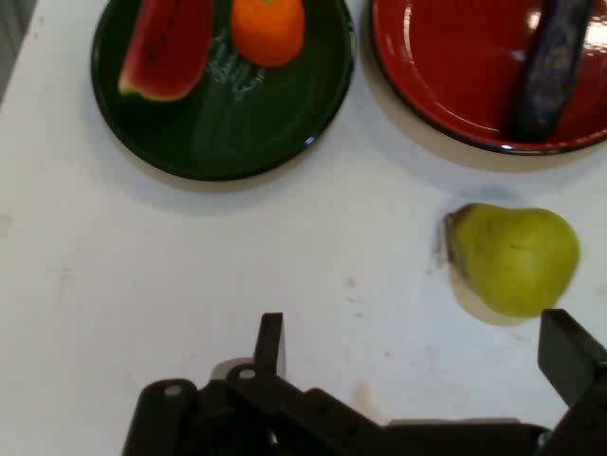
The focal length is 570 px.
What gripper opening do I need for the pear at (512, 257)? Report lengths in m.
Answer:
The breadth of the pear at (512, 257) is about 0.094 metres.
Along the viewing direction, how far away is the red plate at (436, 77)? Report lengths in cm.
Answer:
From where the picture was taken, the red plate at (436, 77) is about 48.3 centimetres away.
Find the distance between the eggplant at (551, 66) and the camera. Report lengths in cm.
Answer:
Measured from the camera, the eggplant at (551, 66) is 44.1 centimetres away.
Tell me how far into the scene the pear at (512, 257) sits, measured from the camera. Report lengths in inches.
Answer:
The distance from the camera to the pear at (512, 257) is 15.2 inches.
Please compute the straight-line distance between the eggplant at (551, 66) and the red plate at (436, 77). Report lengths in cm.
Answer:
Taking depth into account, the eggplant at (551, 66) and the red plate at (436, 77) are 8.8 centimetres apart.
